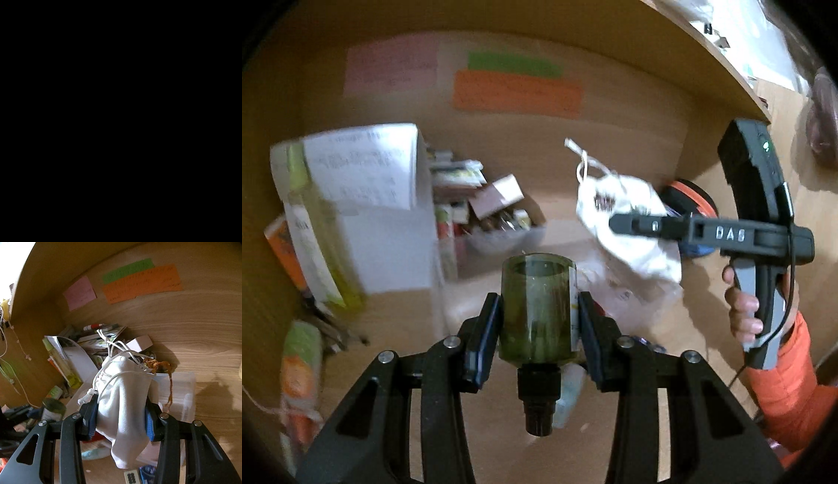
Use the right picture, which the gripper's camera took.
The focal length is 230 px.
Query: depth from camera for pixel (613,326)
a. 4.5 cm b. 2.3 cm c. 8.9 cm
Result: c.
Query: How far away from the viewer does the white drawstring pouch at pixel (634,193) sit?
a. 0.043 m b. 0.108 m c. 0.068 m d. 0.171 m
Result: d.
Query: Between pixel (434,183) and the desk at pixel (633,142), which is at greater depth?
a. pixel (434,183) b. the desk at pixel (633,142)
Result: b.
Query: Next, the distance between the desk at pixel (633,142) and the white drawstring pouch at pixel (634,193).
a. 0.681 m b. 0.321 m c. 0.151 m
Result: b.
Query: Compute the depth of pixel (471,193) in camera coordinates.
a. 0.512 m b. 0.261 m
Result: b.
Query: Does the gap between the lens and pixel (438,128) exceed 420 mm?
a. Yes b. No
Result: b.
